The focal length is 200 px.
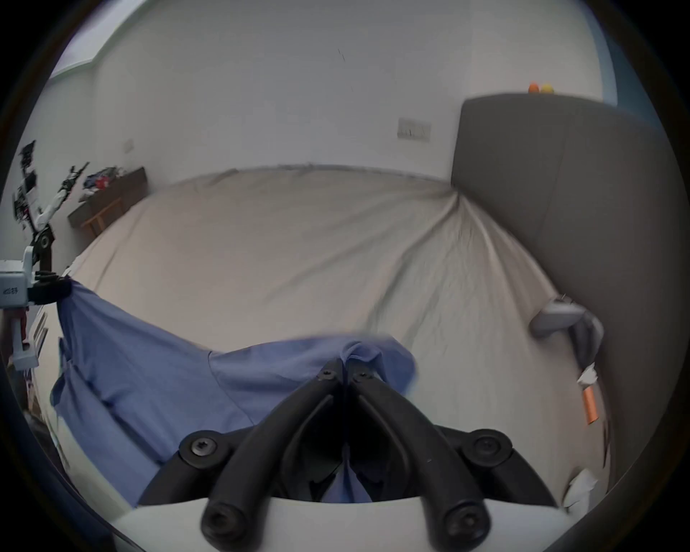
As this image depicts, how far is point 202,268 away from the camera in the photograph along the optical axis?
366mm

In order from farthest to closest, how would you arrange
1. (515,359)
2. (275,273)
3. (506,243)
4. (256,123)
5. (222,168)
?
1. (222,168)
2. (256,123)
3. (506,243)
4. (275,273)
5. (515,359)

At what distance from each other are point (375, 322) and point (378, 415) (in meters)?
0.228

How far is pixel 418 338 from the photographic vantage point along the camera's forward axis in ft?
0.875

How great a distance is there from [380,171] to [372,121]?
0.921 feet

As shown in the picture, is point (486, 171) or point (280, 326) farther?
point (486, 171)

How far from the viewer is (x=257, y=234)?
46.4cm

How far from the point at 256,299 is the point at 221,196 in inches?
25.11

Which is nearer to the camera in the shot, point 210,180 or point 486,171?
point 486,171

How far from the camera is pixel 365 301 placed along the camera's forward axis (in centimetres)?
31.7

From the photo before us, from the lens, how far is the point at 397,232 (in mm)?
477

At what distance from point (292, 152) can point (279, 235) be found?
2.646 ft

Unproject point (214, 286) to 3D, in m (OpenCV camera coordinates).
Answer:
(-0.242, 0.020, 0.330)

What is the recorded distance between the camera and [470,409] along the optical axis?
185 millimetres

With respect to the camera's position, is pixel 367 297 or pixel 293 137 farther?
pixel 293 137

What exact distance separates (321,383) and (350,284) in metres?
0.264

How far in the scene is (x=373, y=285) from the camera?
342 millimetres

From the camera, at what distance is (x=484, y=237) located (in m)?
0.499

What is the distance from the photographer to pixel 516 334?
0.853ft

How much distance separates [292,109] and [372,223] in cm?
88.0

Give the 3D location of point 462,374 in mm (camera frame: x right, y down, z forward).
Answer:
(156, 131, 222)

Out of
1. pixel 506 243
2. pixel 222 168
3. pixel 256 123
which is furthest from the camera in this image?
pixel 222 168

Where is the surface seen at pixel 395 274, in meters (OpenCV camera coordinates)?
(0.091, -0.003, 0.363)
